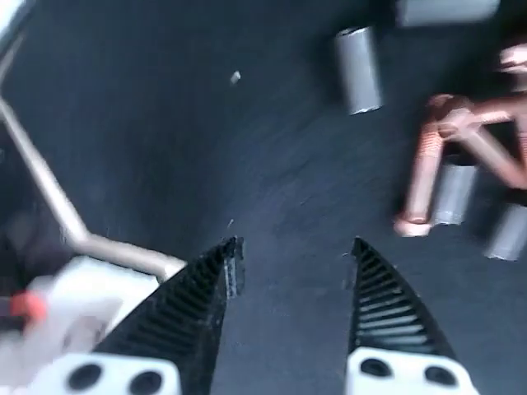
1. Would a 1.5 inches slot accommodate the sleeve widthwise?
yes
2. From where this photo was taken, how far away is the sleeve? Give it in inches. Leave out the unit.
7.8
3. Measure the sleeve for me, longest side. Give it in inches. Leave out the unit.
1.3
